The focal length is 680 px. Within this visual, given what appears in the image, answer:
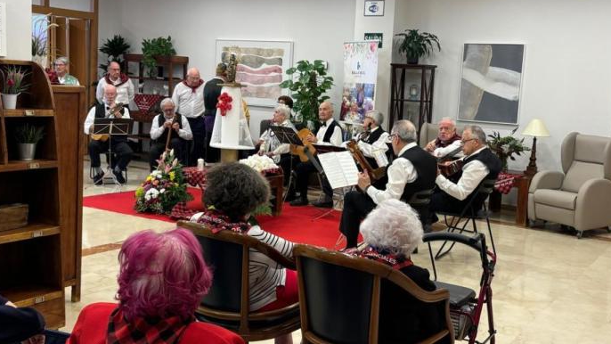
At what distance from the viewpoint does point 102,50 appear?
12.4 m

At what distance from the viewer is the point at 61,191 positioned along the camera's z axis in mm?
4163

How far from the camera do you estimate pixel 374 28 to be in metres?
9.47

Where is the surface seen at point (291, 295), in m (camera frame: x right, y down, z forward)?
(-0.06, 0.57, 3.15)

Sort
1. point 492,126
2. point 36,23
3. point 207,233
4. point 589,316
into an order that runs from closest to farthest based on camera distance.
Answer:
point 207,233 < point 589,316 < point 492,126 < point 36,23

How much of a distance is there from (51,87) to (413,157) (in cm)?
274

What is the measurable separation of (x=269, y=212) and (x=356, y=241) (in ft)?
4.78

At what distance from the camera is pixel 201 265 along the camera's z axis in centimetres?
177

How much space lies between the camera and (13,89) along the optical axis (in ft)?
12.3

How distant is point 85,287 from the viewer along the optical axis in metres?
4.95

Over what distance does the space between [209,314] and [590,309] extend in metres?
3.17

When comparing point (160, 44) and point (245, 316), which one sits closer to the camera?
point (245, 316)

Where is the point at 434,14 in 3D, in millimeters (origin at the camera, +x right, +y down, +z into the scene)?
(1791, -2188, 9341)

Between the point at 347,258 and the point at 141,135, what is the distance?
31.0 ft

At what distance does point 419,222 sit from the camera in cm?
273

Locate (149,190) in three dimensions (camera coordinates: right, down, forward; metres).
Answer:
(-1.70, 0.20, 7.50)

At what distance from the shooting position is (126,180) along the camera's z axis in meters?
9.70

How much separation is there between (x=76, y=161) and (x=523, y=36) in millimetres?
6314

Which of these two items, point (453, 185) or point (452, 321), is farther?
point (453, 185)

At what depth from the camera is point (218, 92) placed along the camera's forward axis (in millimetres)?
9881

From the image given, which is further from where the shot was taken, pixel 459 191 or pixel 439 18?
pixel 439 18

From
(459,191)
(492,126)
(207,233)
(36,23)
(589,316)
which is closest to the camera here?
(207,233)

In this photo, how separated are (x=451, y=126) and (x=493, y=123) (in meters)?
1.60
